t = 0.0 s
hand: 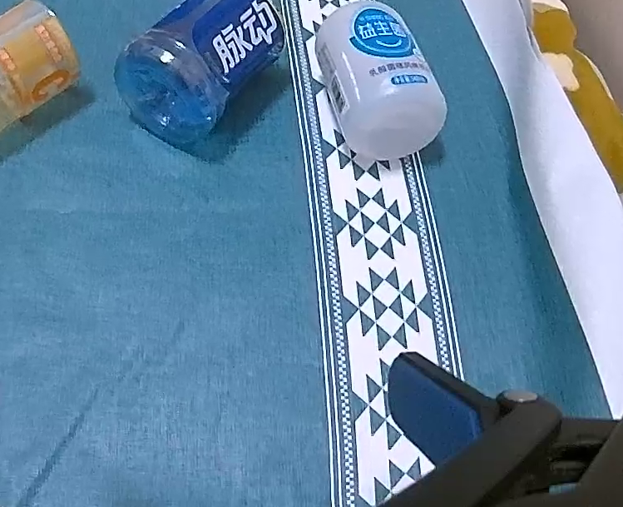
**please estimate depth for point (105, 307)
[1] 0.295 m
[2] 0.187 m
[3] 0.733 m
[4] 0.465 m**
[1]

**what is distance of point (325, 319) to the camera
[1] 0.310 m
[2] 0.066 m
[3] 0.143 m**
[1]

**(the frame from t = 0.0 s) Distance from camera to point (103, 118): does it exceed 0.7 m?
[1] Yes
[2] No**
[2]

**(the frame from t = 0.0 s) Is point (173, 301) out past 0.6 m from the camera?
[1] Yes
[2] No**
[2]

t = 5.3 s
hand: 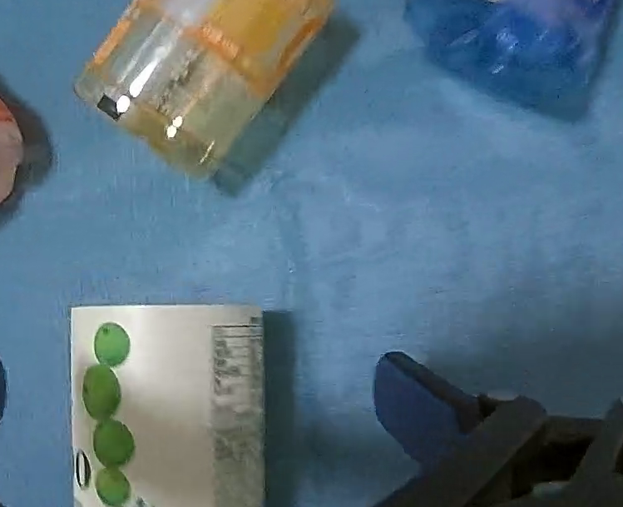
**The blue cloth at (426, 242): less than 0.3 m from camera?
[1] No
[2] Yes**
[2]

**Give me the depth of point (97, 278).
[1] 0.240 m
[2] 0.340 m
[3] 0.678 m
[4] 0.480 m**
[1]

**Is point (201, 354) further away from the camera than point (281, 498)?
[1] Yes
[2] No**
[2]

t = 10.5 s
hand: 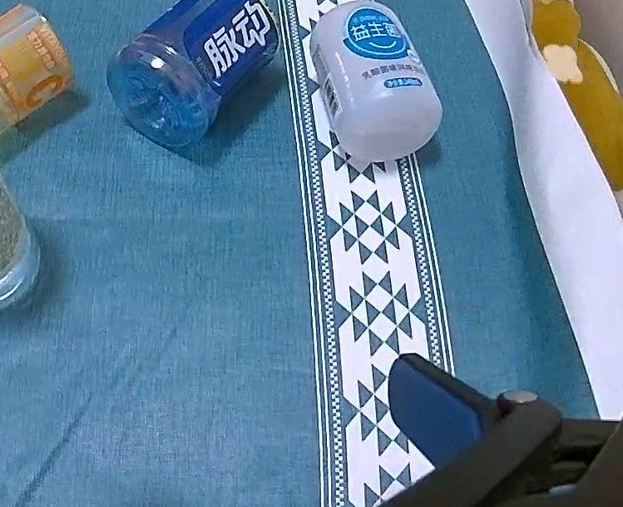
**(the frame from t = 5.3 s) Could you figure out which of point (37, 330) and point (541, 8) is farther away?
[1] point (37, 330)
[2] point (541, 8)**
[1]

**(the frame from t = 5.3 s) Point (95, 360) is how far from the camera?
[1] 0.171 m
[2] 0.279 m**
[1]

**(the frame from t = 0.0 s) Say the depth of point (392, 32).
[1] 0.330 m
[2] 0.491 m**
[1]

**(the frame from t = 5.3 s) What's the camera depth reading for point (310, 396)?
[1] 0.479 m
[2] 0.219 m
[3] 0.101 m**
[2]

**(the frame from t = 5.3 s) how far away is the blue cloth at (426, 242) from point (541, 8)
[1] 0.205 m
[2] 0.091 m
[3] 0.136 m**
[2]

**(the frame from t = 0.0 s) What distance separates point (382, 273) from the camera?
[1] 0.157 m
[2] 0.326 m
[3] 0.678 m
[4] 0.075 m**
[2]

